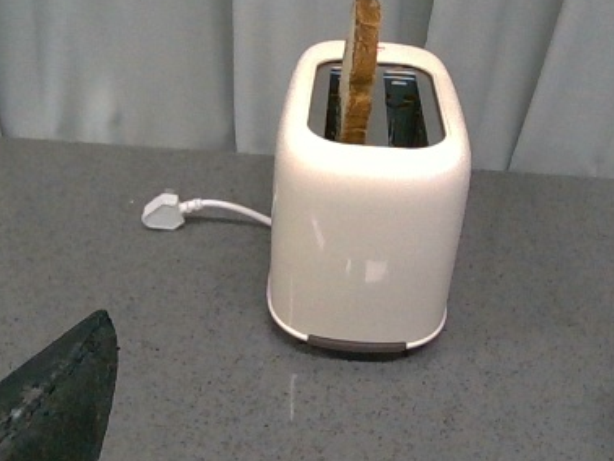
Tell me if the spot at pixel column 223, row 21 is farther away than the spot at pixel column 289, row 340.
Yes
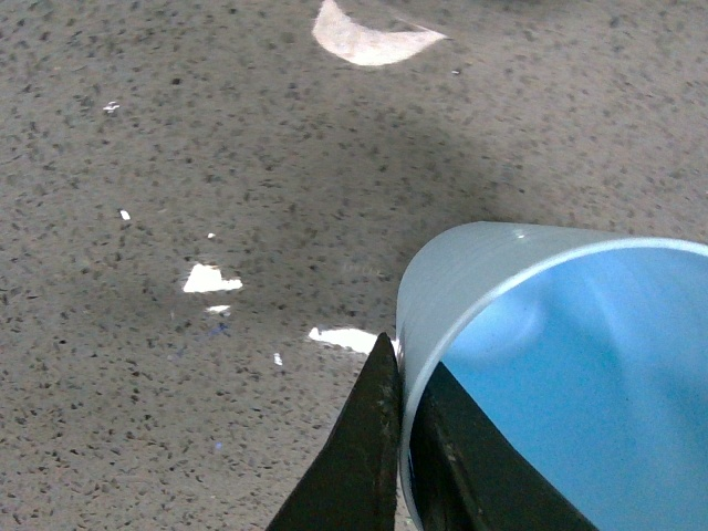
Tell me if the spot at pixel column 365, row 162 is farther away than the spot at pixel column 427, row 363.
Yes
